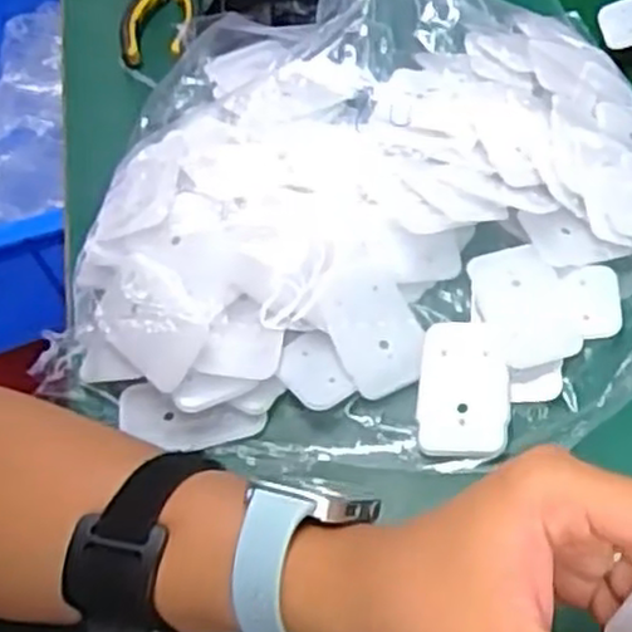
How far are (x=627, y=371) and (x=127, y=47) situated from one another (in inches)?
15.44

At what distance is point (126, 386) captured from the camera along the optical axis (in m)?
0.445

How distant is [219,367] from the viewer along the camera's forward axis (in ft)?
1.367

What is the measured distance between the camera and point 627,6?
1.750ft

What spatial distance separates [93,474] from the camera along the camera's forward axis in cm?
36.5

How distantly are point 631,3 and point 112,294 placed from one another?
38.0 cm

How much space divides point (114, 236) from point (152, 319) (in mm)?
69

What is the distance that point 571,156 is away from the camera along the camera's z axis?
43.6 cm

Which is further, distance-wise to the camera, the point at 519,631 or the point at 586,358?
the point at 586,358

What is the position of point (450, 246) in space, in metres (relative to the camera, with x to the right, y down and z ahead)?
(0.074, -0.038, 0.455)

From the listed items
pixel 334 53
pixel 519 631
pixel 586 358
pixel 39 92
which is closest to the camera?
pixel 519 631

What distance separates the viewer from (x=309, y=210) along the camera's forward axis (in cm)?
44.8

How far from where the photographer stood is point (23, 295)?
73.1 centimetres

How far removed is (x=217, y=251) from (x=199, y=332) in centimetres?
4.0

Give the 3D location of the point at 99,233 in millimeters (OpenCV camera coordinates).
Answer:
(-109, -44, 460)

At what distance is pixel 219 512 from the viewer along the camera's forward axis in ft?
1.084

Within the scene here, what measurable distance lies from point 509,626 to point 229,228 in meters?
0.248

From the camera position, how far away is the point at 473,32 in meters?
0.495

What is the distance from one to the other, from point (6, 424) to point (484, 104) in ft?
0.904

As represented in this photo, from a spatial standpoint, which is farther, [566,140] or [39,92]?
[39,92]

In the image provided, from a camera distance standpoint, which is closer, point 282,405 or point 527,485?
point 527,485

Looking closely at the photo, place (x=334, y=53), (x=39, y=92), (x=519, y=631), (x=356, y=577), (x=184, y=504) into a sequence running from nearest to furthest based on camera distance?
(x=519, y=631) < (x=356, y=577) < (x=184, y=504) < (x=334, y=53) < (x=39, y=92)

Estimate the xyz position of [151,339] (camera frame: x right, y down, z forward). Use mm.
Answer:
(-77, 11, 431)
